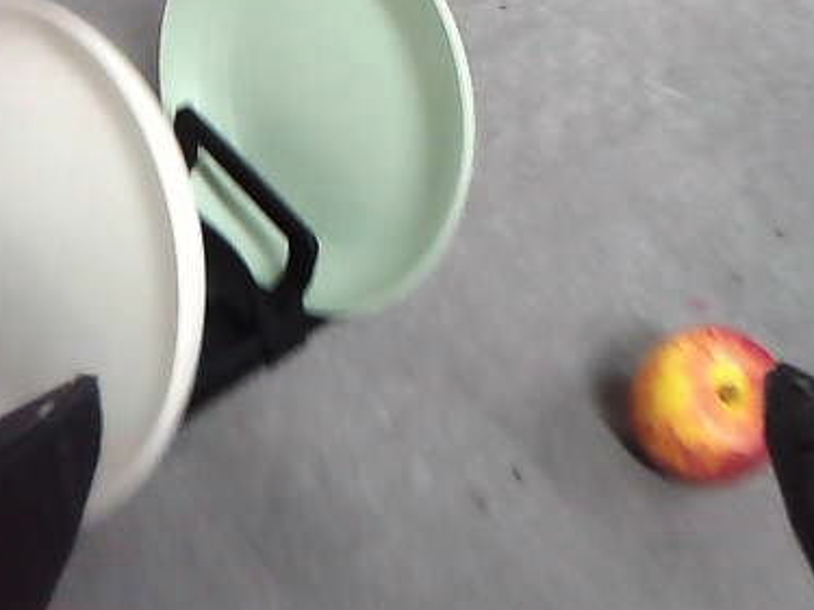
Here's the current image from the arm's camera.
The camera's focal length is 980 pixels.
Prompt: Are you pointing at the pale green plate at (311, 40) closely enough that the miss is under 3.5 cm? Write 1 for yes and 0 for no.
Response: 0

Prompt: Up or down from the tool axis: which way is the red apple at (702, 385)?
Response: Down

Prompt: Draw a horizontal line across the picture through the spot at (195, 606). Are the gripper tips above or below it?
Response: Above

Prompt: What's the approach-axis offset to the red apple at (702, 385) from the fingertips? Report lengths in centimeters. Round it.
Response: Approximately 29 cm

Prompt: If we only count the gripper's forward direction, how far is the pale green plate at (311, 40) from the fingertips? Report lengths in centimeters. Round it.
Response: Approximately 37 cm

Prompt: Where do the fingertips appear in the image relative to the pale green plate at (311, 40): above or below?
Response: Below

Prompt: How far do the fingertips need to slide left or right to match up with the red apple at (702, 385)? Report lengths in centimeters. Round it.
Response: Right: 13 cm

